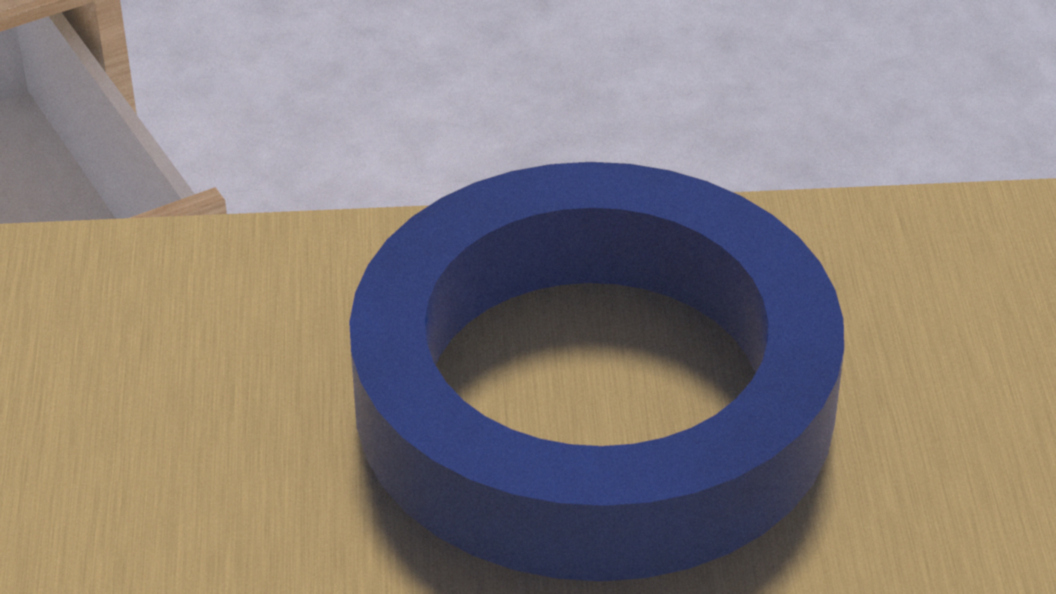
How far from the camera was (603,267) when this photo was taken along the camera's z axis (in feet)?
1.85

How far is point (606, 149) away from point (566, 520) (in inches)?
58.82

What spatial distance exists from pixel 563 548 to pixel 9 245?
0.561ft

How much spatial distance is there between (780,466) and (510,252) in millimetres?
92

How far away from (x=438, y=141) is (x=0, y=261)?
4.632ft

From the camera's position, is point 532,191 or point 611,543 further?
point 532,191

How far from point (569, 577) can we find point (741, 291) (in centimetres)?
8.3

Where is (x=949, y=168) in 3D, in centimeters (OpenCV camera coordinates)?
(34.8, -10.6, 195.2)

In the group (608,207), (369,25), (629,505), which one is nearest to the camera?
(629,505)

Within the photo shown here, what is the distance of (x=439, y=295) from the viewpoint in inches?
21.14

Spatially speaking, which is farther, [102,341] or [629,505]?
[102,341]

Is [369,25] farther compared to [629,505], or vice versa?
[369,25]

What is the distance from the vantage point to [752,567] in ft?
1.65

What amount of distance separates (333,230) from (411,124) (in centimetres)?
142.0

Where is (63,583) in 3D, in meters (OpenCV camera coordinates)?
(-0.098, 0.061, 0.499)

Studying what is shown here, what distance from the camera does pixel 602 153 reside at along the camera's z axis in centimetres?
196.7

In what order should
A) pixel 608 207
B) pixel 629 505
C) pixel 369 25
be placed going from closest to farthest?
1. pixel 629 505
2. pixel 608 207
3. pixel 369 25

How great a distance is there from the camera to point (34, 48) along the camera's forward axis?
57.20 inches

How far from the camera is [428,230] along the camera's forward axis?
54.5 centimetres

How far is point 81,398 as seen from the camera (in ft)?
1.77

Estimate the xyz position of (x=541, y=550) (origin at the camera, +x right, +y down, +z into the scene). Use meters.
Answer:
(0.003, 0.053, 0.495)

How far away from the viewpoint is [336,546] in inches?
19.96

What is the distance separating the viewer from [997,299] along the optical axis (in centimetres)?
56.3
